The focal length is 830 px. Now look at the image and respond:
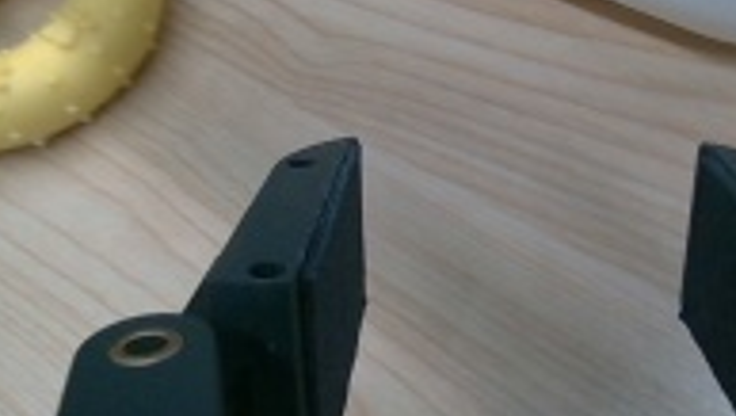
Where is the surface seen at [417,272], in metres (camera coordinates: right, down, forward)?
(0.010, 0.012, 0.157)

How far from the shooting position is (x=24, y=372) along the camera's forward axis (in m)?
0.163

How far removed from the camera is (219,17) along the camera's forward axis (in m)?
0.196

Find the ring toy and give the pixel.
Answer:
(13,13)

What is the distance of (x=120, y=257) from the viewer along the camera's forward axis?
0.171 m

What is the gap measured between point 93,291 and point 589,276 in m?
0.096

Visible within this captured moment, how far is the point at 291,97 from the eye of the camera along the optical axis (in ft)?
0.596

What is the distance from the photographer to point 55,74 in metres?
0.174

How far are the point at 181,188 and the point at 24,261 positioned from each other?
3.4 centimetres

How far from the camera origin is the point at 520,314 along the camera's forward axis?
5.87 inches

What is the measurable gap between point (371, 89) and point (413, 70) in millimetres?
10

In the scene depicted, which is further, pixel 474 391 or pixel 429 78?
pixel 429 78

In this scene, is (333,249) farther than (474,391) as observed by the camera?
No

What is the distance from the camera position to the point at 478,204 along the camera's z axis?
16.1 centimetres

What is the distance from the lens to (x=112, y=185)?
0.589ft

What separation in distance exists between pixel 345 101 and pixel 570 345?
0.071 m

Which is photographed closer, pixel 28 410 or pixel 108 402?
pixel 108 402

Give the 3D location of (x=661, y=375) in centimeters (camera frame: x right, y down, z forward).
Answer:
(5.1, 2.9, 13.9)
